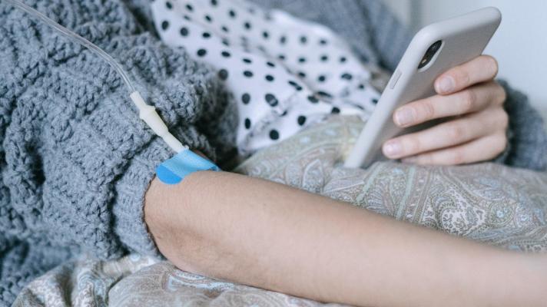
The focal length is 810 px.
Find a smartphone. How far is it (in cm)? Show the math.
Location: (422, 76)
Edges: (344, 165), (490, 7)
Size in the image = sqrt((490 - 344)**2 + (165 - 7)**2) = 215 px
Physical size ~ 16.0 cm
Depth = focal length * physical size / size in the image = 810 * 16.0 / 215 = 60.3 cm
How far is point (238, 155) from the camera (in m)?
0.693
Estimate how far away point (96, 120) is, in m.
0.561
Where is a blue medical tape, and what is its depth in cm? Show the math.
Location: (183, 166)
Edges: (156, 173), (212, 162)
Size in the image = sqrt((212 - 156)**2 + (173 - 162)**2) = 57 px
Physical size ~ 3.9 cm
Depth = focal length * physical size / size in the image = 810 * 3.9 / 57 = 55.4 cm
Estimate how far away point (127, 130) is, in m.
0.552
